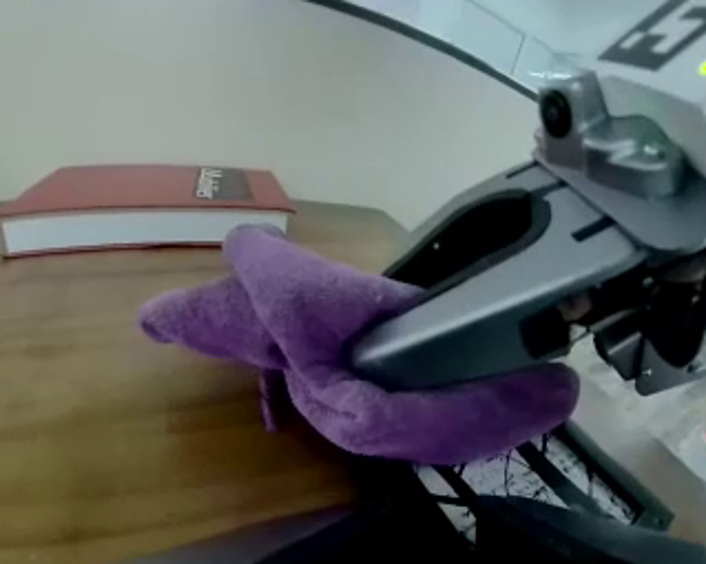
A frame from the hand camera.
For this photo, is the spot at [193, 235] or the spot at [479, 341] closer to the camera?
the spot at [479, 341]

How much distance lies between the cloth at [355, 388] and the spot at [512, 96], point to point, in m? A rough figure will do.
0.59 m

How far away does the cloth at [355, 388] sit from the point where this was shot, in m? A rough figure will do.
0.12 m

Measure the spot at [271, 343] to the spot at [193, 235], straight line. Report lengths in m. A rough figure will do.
0.19 m

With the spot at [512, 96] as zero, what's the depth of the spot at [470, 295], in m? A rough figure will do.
-0.39 m

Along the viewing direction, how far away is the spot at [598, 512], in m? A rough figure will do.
0.09 m

